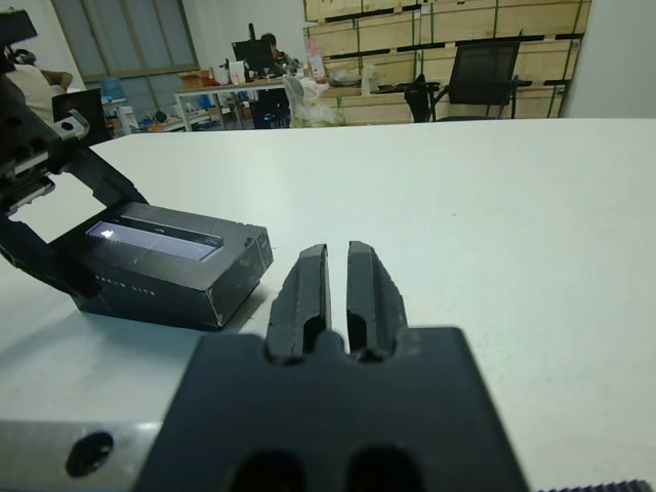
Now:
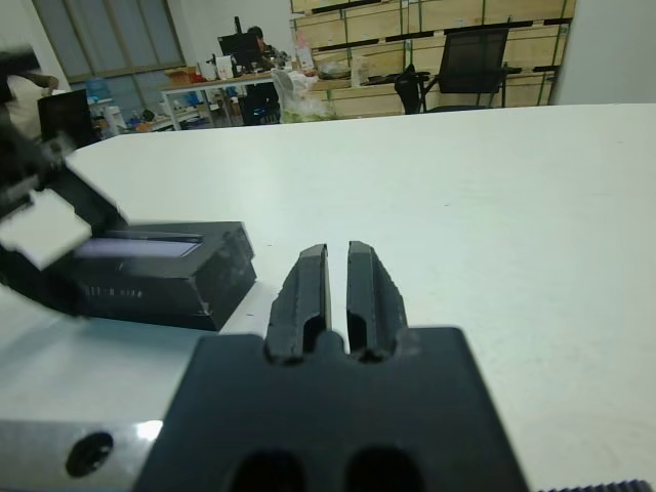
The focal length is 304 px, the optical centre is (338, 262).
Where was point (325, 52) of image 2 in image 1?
[337, 60]
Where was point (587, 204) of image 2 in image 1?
[595, 217]
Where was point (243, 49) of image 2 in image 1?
[256, 55]
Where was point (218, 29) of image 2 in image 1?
[232, 34]
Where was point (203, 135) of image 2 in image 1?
[214, 137]
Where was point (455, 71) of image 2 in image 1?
[465, 82]
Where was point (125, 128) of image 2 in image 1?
[137, 128]
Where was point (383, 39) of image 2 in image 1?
[395, 49]
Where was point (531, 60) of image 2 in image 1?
[542, 74]
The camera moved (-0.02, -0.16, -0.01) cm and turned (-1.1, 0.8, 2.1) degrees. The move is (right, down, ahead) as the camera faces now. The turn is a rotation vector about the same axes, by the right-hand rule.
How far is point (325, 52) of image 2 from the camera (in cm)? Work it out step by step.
Same point in image 1: (337, 60)
Lens distortion: small
Without the rotation = (337, 60) rotated by (1.1, -0.8, -2.1) degrees = (325, 52)
Disparity in x = 325 − 325 = 0 px, too small to triangulate
Depth ≈ 272.1 cm
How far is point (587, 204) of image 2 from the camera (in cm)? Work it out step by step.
Same point in image 1: (595, 217)
Lens distortion: small
Without the rotation = (595, 217) rotated by (1.1, -0.8, -2.1) degrees = (587, 202)
Disparity in y = 202 − 204 = -2 px, too small to triangulate
Depth ≈ 23.7 cm
